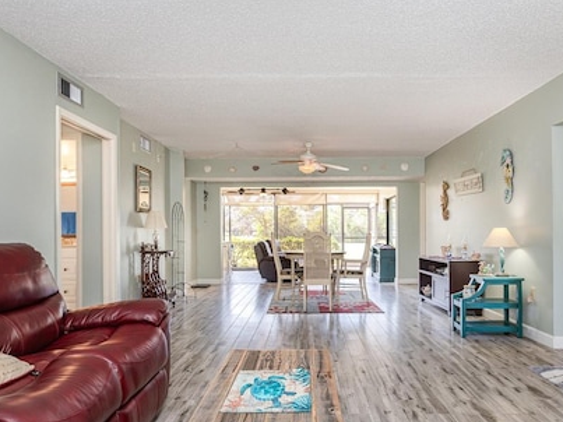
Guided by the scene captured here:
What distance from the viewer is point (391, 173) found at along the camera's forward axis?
8.18 meters

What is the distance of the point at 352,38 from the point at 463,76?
1305mm

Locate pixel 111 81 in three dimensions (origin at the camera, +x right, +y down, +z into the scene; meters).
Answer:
(-1.57, -1.19, 4.20)

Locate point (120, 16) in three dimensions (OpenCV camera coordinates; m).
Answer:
(-1.03, -1.25, 2.94)

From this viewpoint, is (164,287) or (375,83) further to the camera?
(164,287)

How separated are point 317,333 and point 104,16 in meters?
3.46

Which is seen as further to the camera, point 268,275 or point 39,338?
point 268,275

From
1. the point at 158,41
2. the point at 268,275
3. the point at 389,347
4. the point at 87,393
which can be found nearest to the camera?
the point at 87,393

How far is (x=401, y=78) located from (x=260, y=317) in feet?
11.1

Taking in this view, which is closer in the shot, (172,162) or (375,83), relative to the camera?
(375,83)

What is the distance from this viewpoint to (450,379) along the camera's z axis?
123 inches

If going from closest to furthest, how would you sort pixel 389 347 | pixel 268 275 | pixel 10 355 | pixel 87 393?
pixel 87 393
pixel 10 355
pixel 389 347
pixel 268 275

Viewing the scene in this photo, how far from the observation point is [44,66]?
12.0 feet

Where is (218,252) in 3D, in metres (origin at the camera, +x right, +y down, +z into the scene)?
(-1.36, 0.92, 9.58)

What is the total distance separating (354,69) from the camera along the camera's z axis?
3761 mm

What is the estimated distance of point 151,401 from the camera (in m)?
2.37

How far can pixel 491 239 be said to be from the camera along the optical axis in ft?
15.1

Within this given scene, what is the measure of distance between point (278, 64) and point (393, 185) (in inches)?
243

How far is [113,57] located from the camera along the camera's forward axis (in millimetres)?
3647

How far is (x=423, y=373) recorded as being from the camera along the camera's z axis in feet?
10.7

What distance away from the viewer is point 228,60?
3.64 meters

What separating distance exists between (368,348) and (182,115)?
3410 millimetres

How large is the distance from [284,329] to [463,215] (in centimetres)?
312
